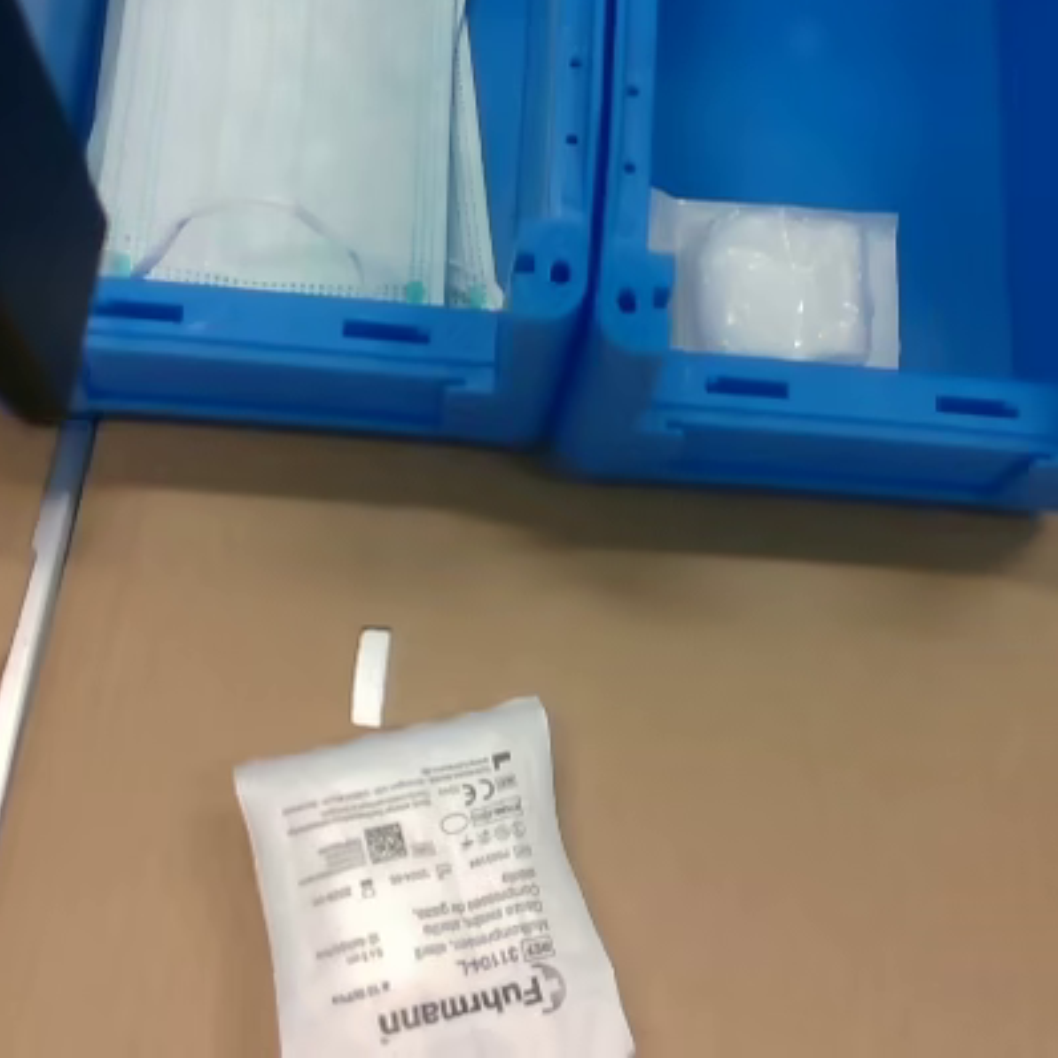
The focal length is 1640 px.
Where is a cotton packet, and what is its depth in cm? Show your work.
Pixel: (431, 881)
Opposite edges: (272, 948), (575, 877)
Span in the image = √((575 − 272)² + (948 − 877)²) = 311 px
Physical span ≈ 6.8 cm
Depth = focal length × physical span / span in the image = 1640 × 6.8 / 311 = 35.9 cm
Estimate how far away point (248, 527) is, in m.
0.439
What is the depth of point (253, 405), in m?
0.436
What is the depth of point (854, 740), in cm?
43.1
